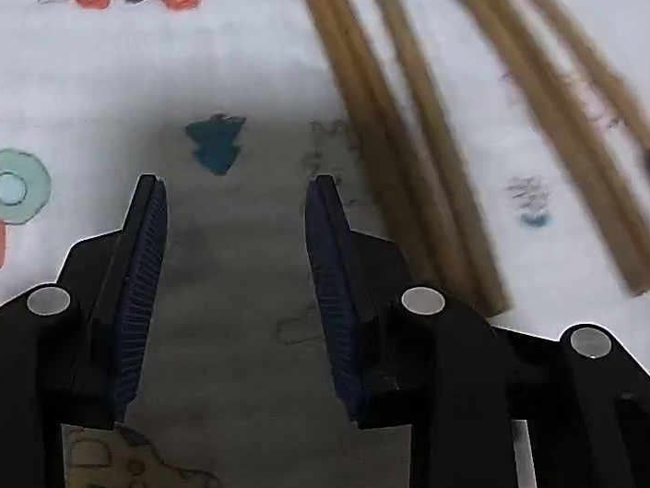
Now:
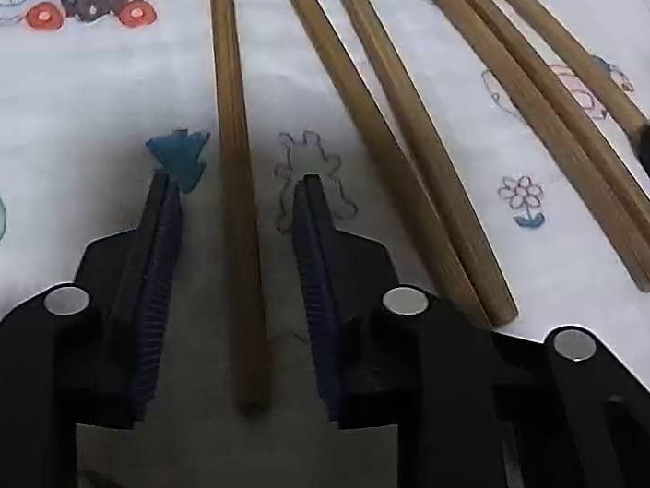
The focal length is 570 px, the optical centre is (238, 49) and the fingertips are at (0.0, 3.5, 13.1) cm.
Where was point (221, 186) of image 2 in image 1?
[252, 171]
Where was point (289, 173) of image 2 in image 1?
[318, 162]
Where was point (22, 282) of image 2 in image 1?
[59, 252]
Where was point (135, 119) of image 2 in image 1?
[175, 102]
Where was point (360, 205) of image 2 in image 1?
[378, 196]
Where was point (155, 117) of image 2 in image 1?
[195, 101]
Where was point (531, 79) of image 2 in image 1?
[546, 87]
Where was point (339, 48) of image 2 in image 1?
[367, 44]
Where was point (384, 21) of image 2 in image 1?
[413, 20]
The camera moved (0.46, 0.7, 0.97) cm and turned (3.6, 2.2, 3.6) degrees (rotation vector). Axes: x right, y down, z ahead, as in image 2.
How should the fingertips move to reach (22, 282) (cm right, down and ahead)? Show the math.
In image 1: (59, 252)
Lens distortion: too large to triangulate
Depth by eye: about 11.1 cm
Right of the camera: about -4.7 cm
Down from the camera: about 5.1 cm
Offset = (right, down, depth) - fingertips = (-4.7, 5.1, 11.1) - (0.0, 3.5, 13.1) = (-4.7, 1.6, -2.0) cm
Between the fingers? maybe
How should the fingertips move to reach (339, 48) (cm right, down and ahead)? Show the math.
In image 1: (367, 44)
Lens distortion: small
Without the rotation = (367, 44) rotated by (-3.6, -2.2, -3.6) degrees = (345, 72)
Shift in y = 72 - 48 = 24 px
Pixels from centre = 72 - 49 = 23 px
Depth = (focal length * move down - pixels from centre * move ahead) / shift = (570 * 0.7 - 23 * 0.97) / 24 = (399 - 22.31) / 24 = 376.69 / 24 = 15.7 cm
Right of the camera = (x - centre x) * depth / focal length = (339 - 238) * 15.7 / 570 = 2.8 cm
Down from the camera = (y - centre y) * depth / focal length = (48 - 49) * 15.7 / 570 = 0.0 cm
Offset = (right, down, depth) - fingertips = (2.8, 0.0, 15.7) - (0.0, 3.5, 13.1) = (2.8, -3.5, 2.6) cm
Between the fingers? no
